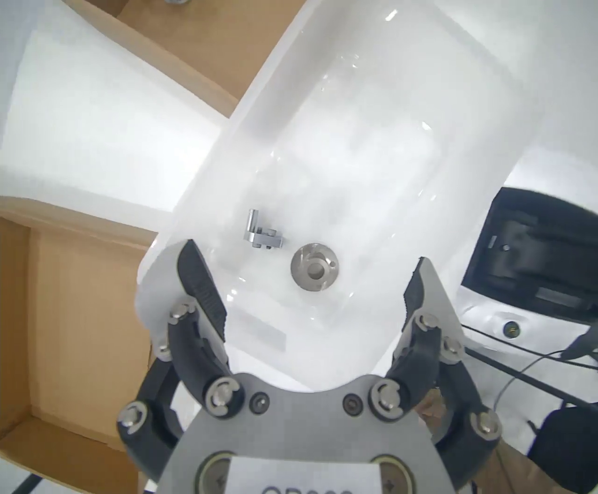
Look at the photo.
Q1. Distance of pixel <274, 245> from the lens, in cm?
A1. 24.4

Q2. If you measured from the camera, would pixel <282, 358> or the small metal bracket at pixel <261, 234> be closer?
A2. small metal bracket at pixel <261, 234>

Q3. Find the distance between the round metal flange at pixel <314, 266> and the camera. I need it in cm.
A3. 25.5

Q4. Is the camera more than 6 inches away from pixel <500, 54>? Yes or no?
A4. Yes.

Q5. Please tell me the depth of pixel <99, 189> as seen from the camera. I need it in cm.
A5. 23.8

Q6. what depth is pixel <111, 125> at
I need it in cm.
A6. 22.9

